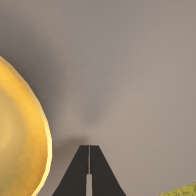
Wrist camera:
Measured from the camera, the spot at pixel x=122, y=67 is 122 mm away.
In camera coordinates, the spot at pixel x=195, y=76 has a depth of 128 mm.
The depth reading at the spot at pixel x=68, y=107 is 129 mm.
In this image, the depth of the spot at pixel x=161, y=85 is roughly 129 mm.
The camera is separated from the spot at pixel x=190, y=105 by 136 mm.
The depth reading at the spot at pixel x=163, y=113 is 136 mm.
